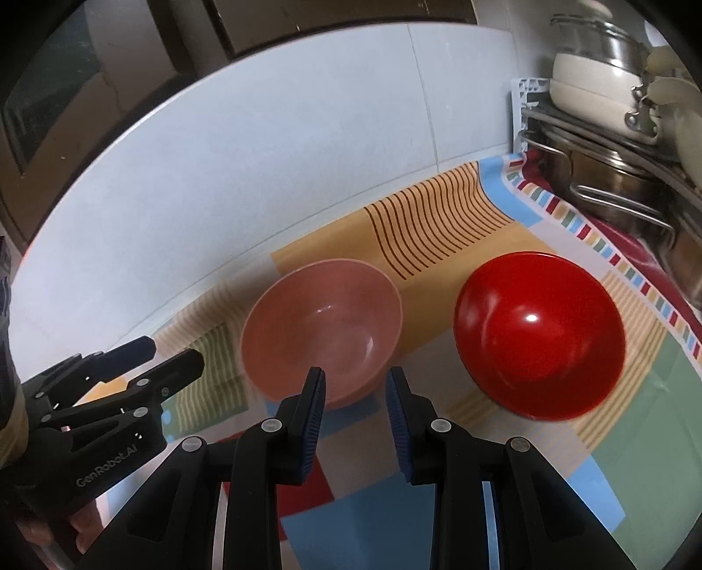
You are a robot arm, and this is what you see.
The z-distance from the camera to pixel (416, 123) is twenty-five centimetres.
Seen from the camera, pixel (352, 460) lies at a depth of seventeen centimetres.
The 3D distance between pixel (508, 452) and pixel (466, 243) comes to twenty-five centimetres.
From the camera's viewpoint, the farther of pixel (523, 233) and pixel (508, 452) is pixel (523, 233).
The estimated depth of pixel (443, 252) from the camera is twenty-eight centimetres.
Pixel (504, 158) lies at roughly twenty-eight centimetres from the camera.
